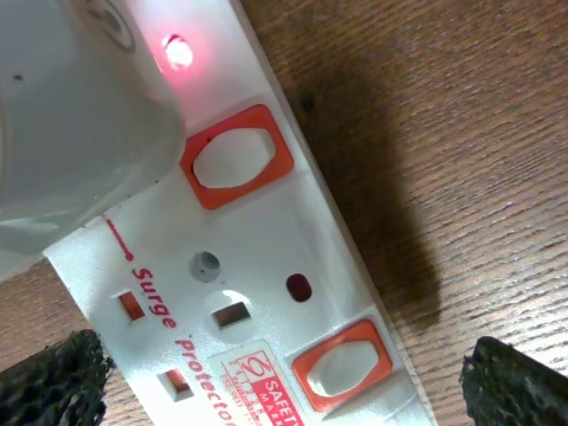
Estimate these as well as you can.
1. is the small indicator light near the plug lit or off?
lit, glowing red
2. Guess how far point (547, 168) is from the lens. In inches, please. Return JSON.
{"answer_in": 3.7}
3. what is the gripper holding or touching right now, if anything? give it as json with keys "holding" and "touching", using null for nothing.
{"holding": null, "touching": null}
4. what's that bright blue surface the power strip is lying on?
the surface isn't blue, it's brown with a wood-grain look.
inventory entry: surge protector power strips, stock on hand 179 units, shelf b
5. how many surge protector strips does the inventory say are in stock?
179 units
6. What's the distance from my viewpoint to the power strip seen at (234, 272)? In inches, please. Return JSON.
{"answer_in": 3.3}
